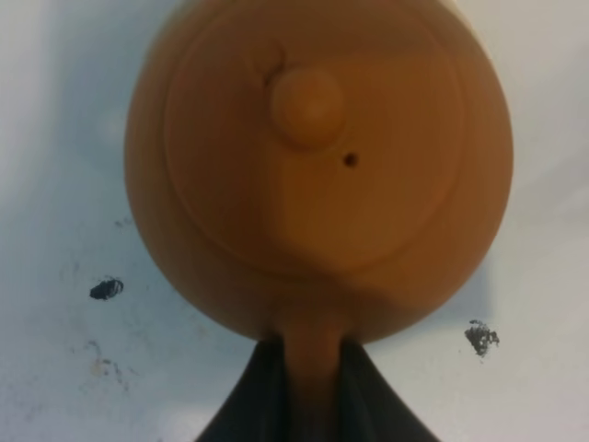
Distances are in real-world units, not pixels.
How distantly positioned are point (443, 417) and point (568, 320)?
4.3 cm

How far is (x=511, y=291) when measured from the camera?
0.15 metres

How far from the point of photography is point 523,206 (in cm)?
15.6

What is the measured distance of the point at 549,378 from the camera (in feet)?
0.50

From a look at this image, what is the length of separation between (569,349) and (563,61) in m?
0.08

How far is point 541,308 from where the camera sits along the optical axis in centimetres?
15.5

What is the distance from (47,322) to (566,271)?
0.478 ft

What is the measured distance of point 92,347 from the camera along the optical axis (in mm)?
160

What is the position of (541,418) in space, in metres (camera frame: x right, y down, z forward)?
(0.067, 0.054, 0.152)

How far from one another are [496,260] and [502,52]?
0.06 m

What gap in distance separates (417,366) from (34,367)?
0.351 feet

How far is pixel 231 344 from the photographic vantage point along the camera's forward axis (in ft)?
0.52

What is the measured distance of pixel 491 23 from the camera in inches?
6.35

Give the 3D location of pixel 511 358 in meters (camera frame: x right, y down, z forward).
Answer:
(0.059, 0.039, 0.154)

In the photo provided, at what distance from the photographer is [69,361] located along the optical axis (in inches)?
6.27

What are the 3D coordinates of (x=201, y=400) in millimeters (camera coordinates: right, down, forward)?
(-26, 51, 158)

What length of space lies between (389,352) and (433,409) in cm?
1.9

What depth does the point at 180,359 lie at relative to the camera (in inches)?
6.26
